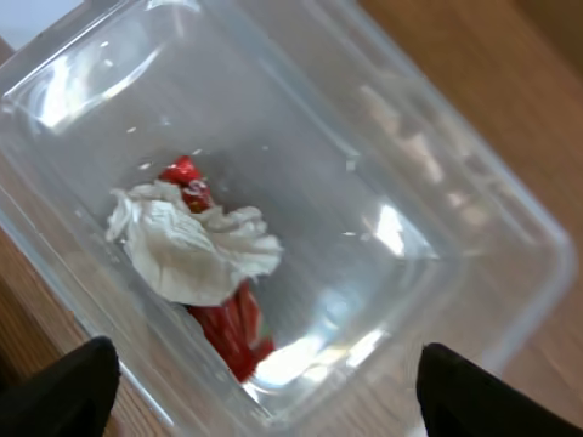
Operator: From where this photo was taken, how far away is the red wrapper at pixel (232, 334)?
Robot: 9.1 in
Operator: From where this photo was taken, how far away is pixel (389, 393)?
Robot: 10.7 in
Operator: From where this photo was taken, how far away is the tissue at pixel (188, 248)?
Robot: 8.5 in
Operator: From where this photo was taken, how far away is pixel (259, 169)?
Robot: 10.8 in
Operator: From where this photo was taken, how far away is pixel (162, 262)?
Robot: 8.3 in
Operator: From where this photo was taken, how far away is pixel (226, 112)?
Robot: 11.0 in
